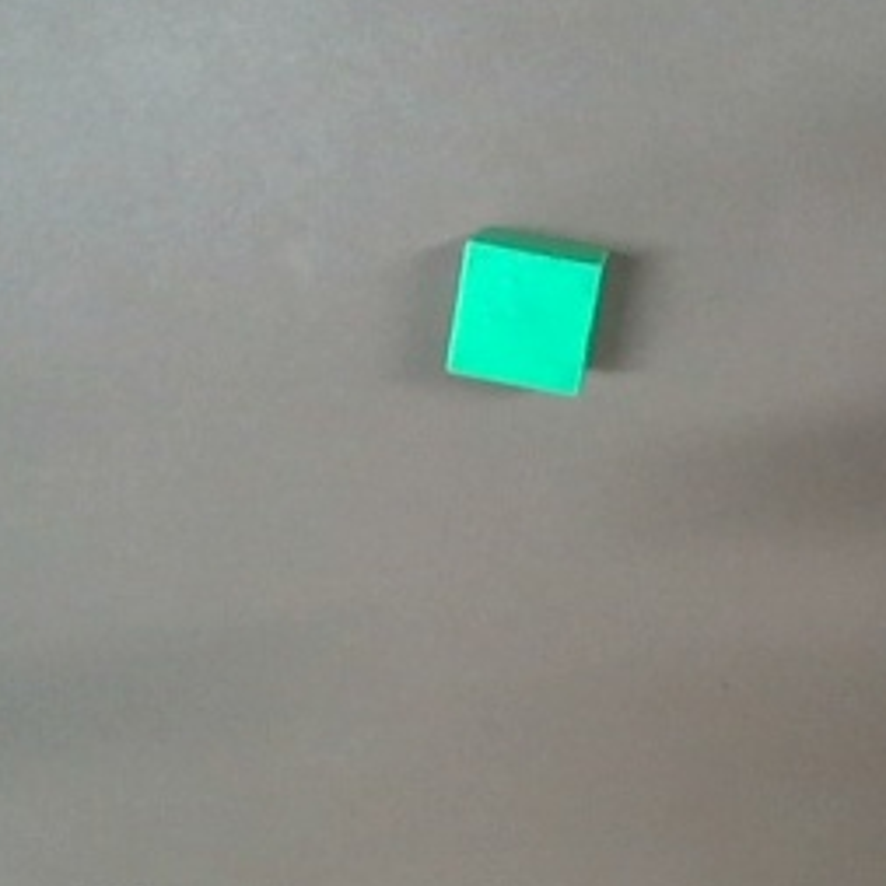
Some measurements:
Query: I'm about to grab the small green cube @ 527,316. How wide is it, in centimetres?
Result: about 3.8 centimetres
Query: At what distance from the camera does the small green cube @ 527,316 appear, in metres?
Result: about 0.361 metres
